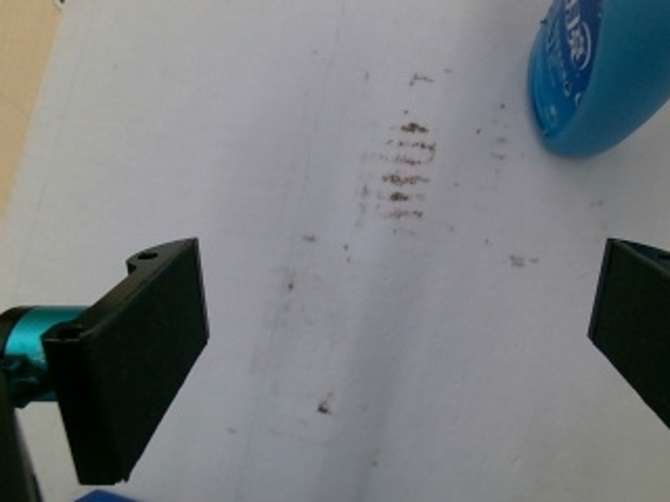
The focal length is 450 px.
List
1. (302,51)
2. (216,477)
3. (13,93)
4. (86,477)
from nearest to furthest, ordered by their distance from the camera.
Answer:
(86,477)
(216,477)
(302,51)
(13,93)

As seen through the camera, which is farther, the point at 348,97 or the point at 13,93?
the point at 13,93

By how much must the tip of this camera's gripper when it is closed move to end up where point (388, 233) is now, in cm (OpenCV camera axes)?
(1.7, -1.7, 16.2)

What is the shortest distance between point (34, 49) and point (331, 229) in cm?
27.1

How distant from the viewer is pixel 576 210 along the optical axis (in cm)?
25.8

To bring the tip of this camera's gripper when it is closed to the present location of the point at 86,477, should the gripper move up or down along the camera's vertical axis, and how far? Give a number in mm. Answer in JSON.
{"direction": "down", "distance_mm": 30}

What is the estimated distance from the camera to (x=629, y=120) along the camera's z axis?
0.640 feet

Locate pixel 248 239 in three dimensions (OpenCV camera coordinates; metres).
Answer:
(-0.054, -0.007, 0.288)

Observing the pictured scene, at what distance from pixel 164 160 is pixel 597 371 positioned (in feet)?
0.968

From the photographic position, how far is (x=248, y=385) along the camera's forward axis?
0.908ft

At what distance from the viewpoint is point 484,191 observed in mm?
268

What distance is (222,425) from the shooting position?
0.276 metres

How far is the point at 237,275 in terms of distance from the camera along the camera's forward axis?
28.6cm

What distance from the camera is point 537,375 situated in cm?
25.1

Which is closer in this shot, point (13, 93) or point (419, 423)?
point (419, 423)

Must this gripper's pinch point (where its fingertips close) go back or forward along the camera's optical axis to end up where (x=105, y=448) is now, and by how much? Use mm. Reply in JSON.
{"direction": "back", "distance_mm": 40}

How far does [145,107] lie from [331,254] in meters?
0.163

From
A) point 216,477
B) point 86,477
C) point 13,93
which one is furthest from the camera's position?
point 13,93

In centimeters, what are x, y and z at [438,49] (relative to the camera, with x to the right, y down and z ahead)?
(6.6, -12.8, 28.2)

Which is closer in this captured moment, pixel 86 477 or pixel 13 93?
pixel 86 477

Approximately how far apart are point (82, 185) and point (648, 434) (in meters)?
0.378

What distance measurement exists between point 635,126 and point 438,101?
11.3cm

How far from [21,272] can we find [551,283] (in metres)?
0.339

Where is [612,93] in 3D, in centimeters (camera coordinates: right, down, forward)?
(11.6, -6.6, 18.4)

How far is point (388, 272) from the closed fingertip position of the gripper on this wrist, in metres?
0.160

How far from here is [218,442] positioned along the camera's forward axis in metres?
0.276

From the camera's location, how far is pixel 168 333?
9.0cm
